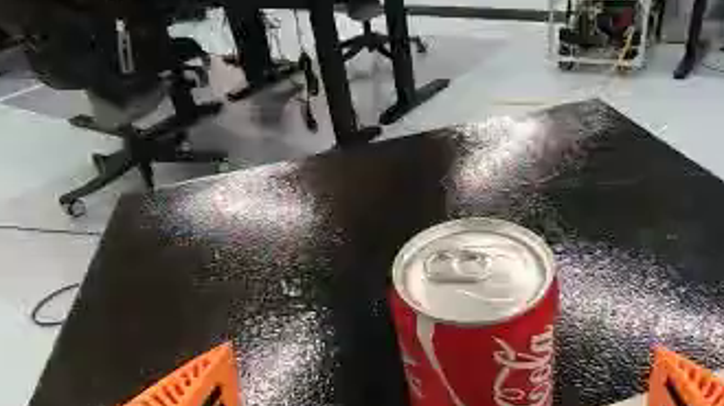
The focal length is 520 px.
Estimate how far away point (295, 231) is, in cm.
40.4
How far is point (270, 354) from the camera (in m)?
0.30
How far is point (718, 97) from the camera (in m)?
2.48
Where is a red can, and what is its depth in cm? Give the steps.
Position in the image: (472, 295)
Endpoints: (402, 356), (553, 356)
Span in the image = 553 - 402 = 151 px
Real span: about 5.2 cm
Distance = focal length * real span / span in the image = 520 * 5.2 / 151 = 17.9 cm
